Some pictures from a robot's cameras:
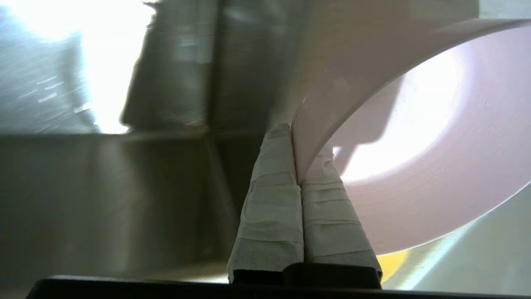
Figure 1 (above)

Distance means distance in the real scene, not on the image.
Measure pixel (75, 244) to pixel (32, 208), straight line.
6.4 cm
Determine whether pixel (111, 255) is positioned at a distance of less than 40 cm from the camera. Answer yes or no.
Yes
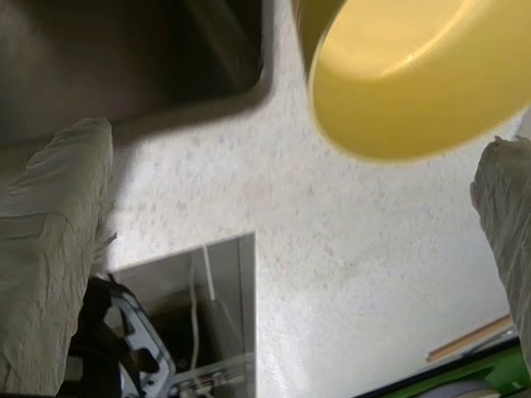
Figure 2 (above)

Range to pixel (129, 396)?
45.0 cm
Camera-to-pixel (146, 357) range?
44.6 cm
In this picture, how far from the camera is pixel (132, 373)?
44.0 cm
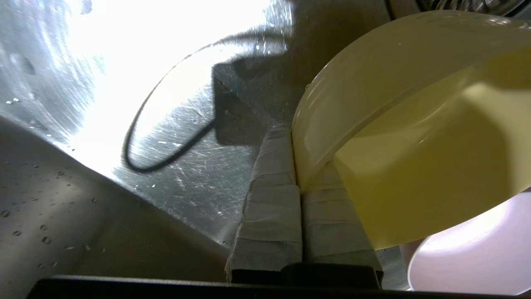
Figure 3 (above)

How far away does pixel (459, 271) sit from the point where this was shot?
24.6 cm
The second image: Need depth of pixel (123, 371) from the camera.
43.3 cm
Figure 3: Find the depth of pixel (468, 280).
24.2 cm
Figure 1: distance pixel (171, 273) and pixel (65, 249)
10.6 cm
